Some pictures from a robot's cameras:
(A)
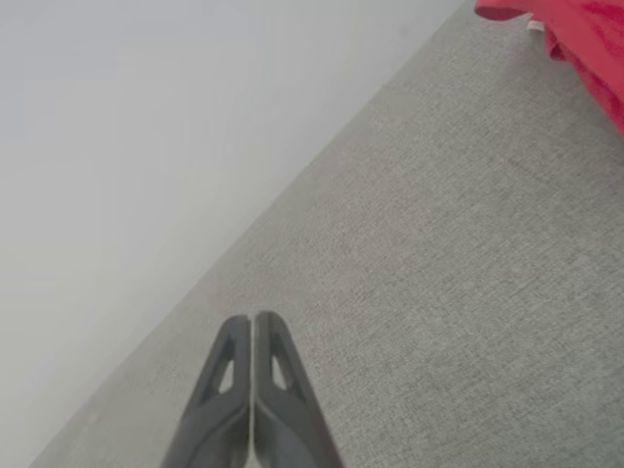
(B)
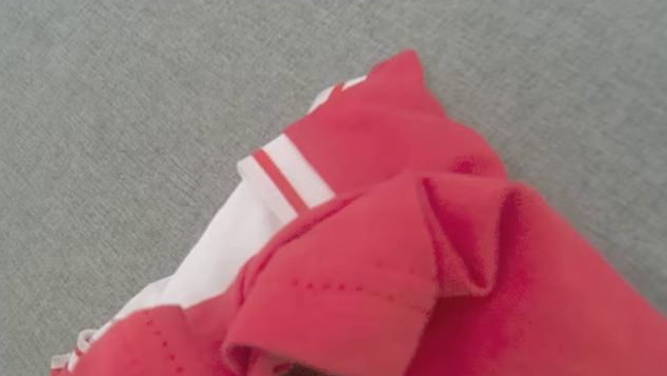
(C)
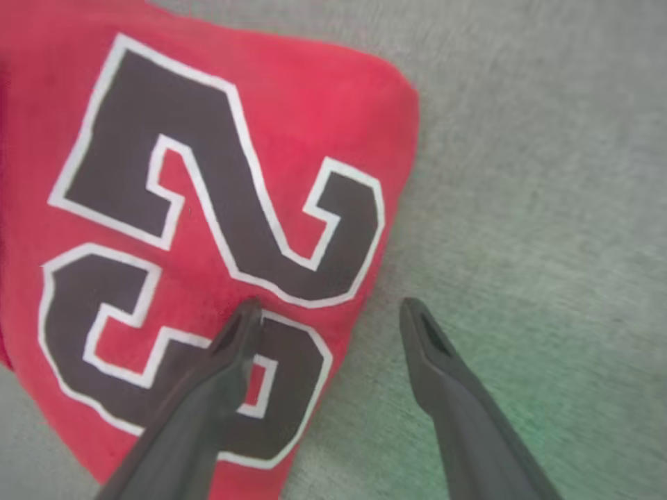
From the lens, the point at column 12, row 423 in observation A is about sixty centimetres away.
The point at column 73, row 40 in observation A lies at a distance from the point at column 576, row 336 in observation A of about forty-six centimetres.
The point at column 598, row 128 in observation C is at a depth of ten centimetres.
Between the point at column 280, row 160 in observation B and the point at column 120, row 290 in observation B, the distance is eight centimetres.
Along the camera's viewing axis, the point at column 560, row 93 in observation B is seventeen centimetres out.
